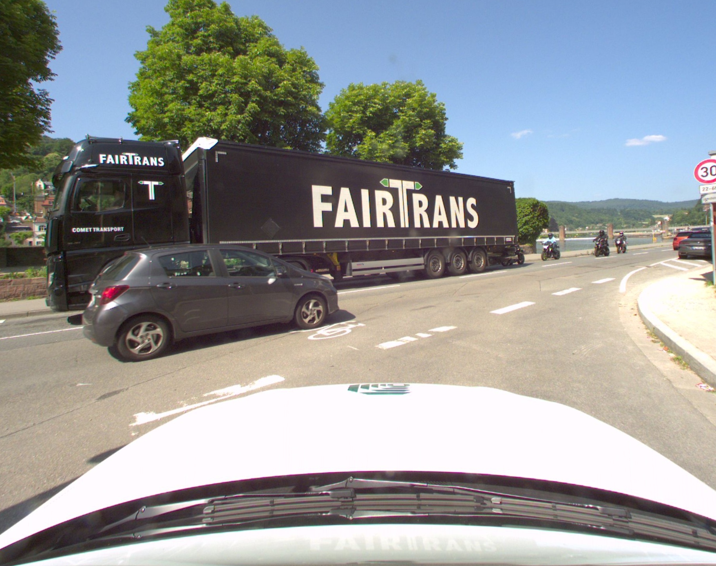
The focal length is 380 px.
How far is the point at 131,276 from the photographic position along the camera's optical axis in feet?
17.4

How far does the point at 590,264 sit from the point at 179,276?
57.4 feet

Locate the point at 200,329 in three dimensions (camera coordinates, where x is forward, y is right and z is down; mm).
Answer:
(5759, -2292, 640)

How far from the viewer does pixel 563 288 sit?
1015 centimetres

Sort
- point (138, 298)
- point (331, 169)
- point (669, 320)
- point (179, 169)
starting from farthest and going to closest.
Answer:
1. point (331, 169)
2. point (179, 169)
3. point (669, 320)
4. point (138, 298)

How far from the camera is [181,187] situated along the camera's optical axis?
8913 mm

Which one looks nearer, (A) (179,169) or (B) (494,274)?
(A) (179,169)

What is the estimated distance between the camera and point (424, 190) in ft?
45.0

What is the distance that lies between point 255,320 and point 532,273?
11272 mm

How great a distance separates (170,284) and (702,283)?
12.3 metres

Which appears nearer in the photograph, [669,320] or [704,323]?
[704,323]

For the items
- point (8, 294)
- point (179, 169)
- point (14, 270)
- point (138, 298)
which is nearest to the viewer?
point (138, 298)

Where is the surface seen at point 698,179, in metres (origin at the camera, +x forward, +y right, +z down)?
(8.77, 8.36, -2.49)

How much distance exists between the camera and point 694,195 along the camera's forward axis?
29.2 ft

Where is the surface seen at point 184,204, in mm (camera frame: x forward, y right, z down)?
(8933, -4044, -1839)

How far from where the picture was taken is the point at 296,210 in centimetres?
1049

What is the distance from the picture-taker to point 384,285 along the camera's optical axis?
485 inches

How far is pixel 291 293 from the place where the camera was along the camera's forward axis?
21.1ft

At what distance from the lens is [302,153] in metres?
10.5

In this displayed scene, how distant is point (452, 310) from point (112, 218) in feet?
23.7

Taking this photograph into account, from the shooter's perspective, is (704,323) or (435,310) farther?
(435,310)

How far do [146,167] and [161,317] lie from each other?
192 inches

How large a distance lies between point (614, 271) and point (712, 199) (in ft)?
18.9
